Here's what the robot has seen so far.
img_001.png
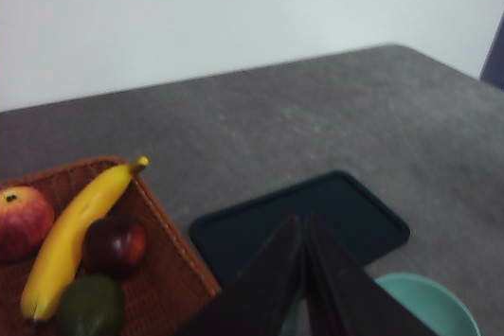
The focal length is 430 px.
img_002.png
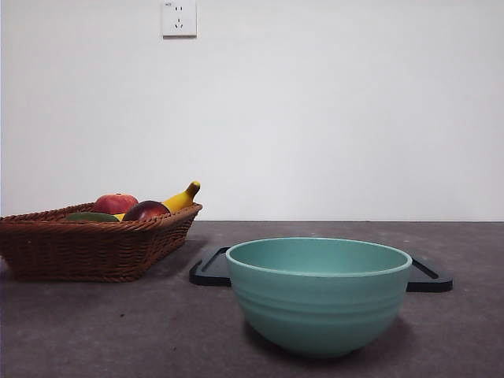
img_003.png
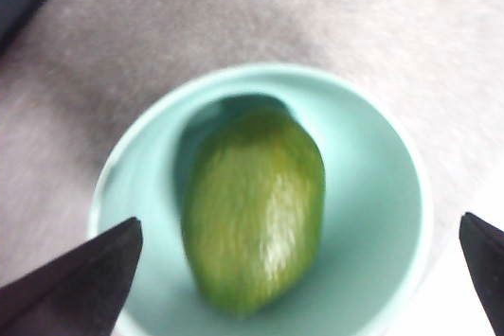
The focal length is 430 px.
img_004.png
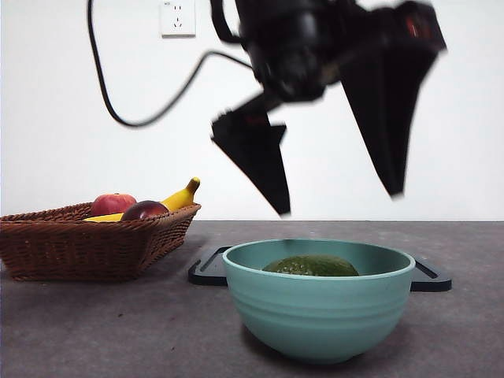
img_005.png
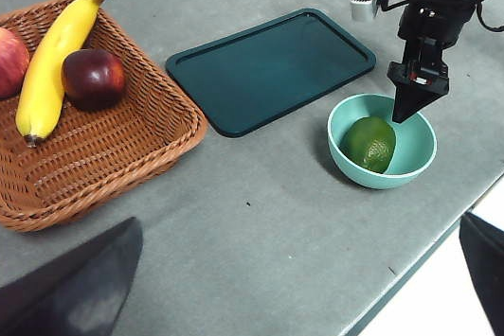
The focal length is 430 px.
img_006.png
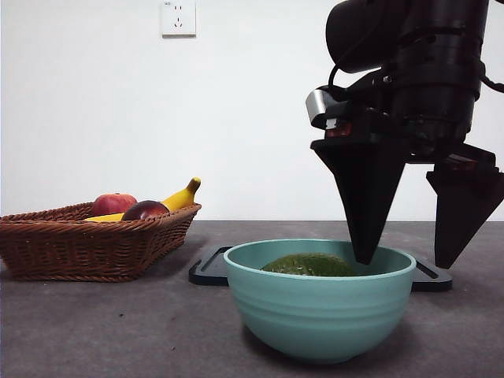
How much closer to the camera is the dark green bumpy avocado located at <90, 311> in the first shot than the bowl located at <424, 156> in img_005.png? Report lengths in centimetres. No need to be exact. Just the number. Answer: 10
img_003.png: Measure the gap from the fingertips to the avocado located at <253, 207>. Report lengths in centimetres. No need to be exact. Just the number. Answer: 4
